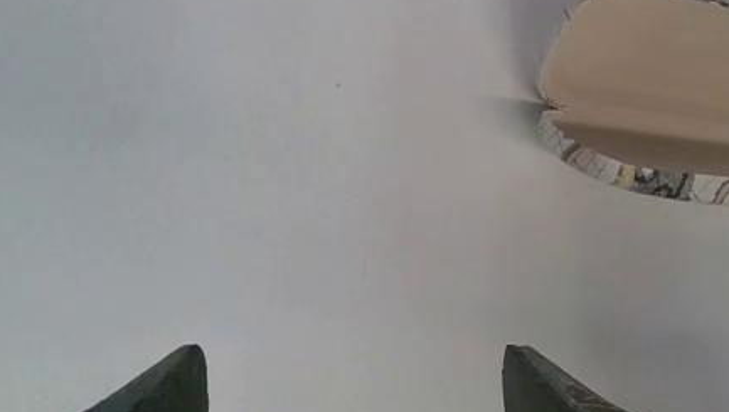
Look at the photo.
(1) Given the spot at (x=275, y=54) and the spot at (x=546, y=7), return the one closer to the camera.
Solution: The spot at (x=275, y=54).
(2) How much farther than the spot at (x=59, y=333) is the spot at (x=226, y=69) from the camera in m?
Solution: 0.040 m.
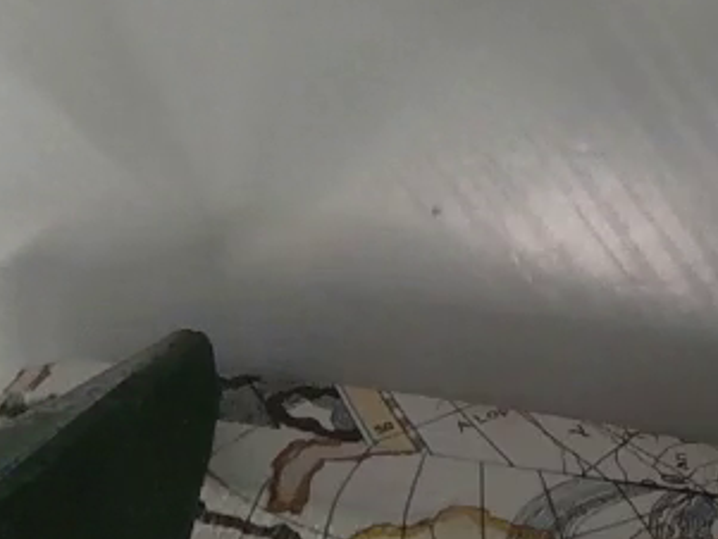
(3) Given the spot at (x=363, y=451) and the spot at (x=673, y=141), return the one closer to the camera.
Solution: The spot at (x=673, y=141).
